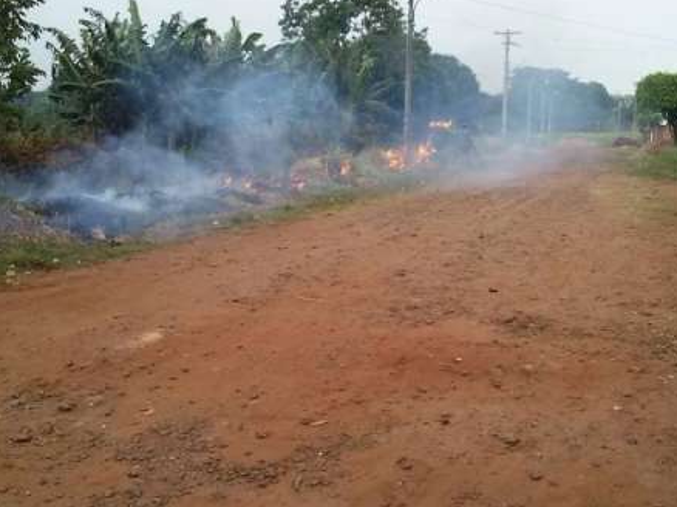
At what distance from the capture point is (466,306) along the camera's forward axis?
7754 mm

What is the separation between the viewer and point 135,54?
604 inches

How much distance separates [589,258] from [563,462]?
20.2ft

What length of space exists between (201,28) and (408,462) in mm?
13432

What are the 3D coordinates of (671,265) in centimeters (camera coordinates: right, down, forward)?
(430, 15, 984)

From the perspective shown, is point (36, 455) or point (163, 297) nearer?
point (36, 455)

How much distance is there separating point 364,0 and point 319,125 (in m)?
7.79

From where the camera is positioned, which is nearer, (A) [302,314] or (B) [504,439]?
(B) [504,439]

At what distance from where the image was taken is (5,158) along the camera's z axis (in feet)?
40.4

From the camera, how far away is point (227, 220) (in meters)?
14.1

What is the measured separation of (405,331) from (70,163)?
8.74 meters

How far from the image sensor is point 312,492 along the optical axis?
14.1ft

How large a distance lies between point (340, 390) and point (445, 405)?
78 cm

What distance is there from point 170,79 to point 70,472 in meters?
12.6

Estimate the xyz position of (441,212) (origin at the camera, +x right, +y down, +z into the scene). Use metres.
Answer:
(2.03, -0.81, 15.28)

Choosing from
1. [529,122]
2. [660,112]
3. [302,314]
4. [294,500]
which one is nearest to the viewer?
[294,500]

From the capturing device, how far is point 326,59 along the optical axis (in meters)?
25.1

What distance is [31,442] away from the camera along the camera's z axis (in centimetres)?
499

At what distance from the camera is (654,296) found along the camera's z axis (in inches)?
325

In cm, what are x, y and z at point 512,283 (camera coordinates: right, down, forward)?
(198, 34, 879)

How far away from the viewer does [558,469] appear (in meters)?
4.46

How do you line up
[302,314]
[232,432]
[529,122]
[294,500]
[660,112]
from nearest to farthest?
[294,500]
[232,432]
[302,314]
[660,112]
[529,122]

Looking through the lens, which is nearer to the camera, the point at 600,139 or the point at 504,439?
the point at 504,439
